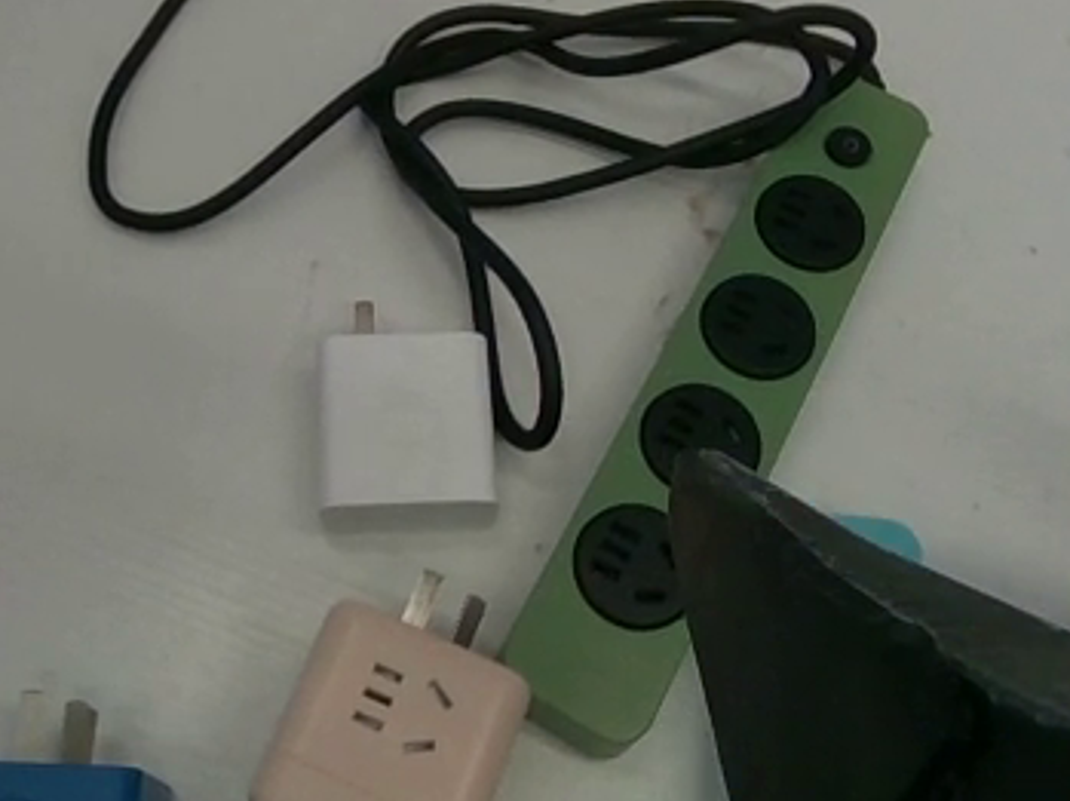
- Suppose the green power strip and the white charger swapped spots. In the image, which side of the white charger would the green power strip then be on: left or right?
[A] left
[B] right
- A
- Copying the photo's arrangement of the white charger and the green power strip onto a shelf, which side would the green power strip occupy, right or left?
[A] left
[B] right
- B
